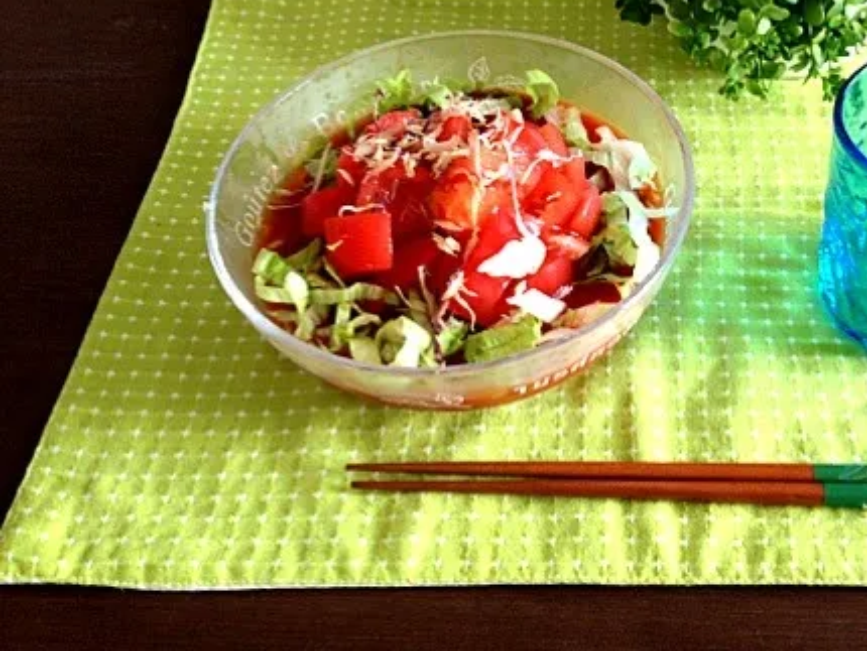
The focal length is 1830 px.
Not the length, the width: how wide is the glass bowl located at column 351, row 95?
approx. 17.8 cm
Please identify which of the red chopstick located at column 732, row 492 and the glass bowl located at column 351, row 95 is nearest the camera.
the red chopstick
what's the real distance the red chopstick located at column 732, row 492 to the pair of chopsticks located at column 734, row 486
approx. 0.2 cm
